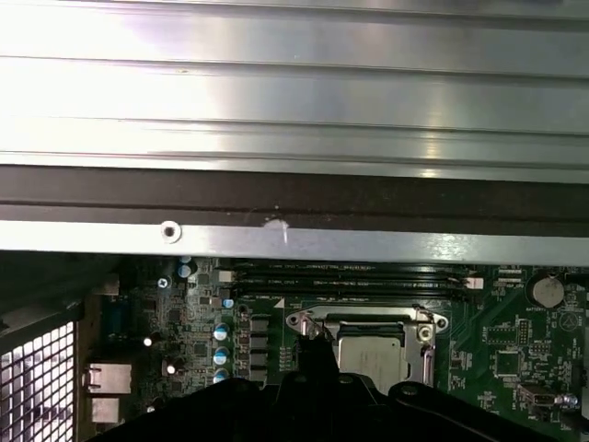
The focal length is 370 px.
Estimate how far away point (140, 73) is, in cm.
24.9
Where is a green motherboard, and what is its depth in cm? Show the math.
Pixel: (203, 321)
Edges: (103, 333), (582, 355)
Size in pixels = √((582 − 103)² + (355 − 333)²) = 480 px
Actual size ≈ 30.3 cm
Depth = focal length × actual size / size in pixels = 370 × 30.3 / 480 = 23.4 cm
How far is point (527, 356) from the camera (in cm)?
23.3
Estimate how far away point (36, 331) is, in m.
0.159
